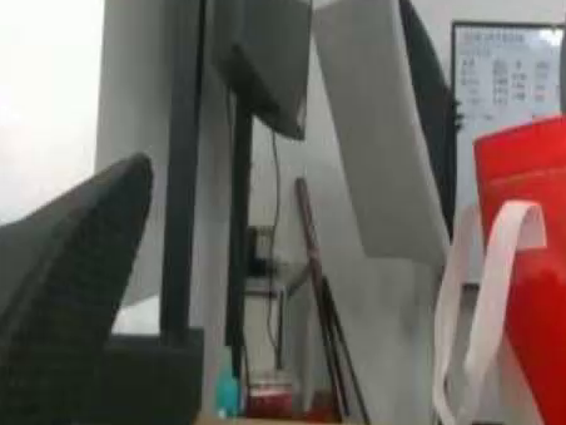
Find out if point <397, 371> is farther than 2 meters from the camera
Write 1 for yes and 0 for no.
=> 1
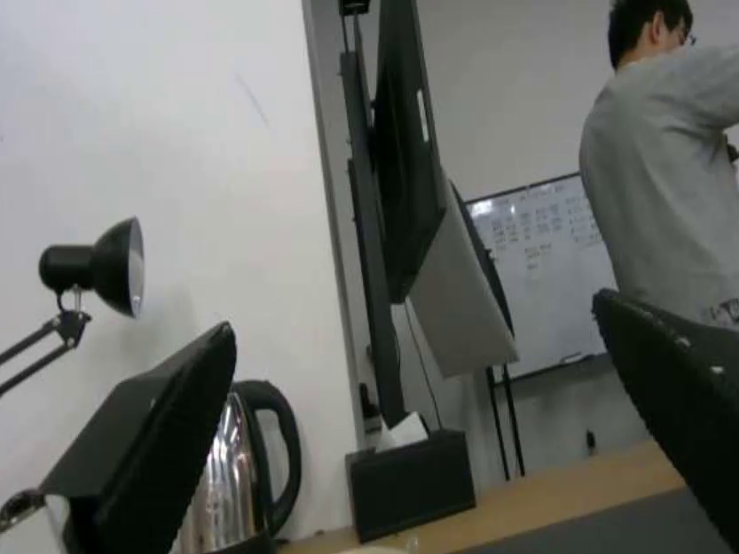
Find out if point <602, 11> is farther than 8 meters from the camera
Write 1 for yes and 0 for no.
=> 0
